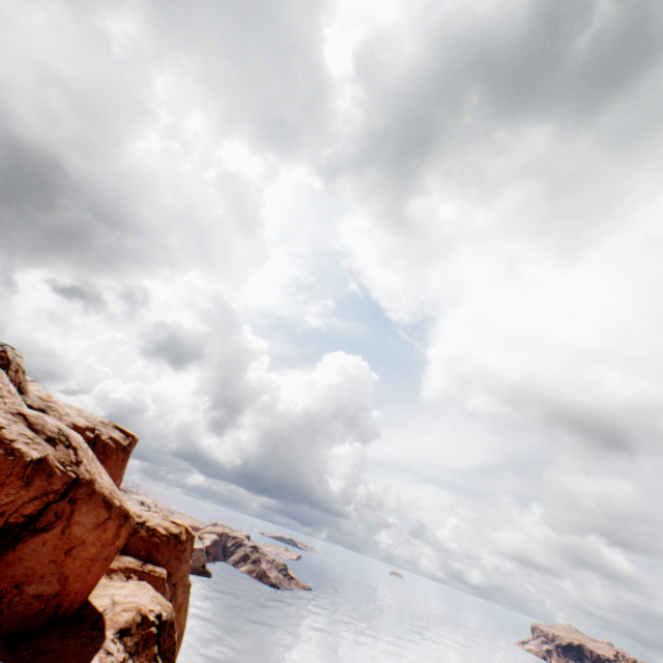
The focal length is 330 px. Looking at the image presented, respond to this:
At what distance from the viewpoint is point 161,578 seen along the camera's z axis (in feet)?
131

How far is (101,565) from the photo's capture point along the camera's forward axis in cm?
2706

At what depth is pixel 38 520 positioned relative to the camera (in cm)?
2361

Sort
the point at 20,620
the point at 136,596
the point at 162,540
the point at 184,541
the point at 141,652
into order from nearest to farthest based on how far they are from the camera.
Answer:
the point at 20,620 < the point at 141,652 < the point at 136,596 < the point at 162,540 < the point at 184,541

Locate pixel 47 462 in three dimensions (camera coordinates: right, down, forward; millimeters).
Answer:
(-20413, 9407, 23797)

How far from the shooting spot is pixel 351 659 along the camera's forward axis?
79312 millimetres

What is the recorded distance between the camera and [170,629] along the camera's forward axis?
2911 centimetres

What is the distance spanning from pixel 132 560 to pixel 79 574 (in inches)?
676

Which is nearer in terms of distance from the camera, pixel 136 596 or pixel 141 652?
pixel 141 652

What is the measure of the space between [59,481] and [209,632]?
68.0 metres

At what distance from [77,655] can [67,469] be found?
1179 cm

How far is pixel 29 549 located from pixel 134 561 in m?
20.8

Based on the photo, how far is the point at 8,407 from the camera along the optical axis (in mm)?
24734

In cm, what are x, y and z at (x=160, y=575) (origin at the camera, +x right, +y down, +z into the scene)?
(-2087, 2969, 4034)

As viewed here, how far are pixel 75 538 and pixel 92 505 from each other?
2.30 metres

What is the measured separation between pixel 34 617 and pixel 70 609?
2.61m

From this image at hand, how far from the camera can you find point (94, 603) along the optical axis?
2733 cm

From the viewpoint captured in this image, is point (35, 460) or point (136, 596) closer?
point (35, 460)

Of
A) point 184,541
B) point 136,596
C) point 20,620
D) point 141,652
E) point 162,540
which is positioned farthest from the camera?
point 184,541

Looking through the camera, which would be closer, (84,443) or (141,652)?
(141,652)

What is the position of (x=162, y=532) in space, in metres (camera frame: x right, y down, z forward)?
(-23.09, 27.47, 45.19)

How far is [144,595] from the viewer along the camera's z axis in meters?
29.7

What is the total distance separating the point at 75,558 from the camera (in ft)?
82.8
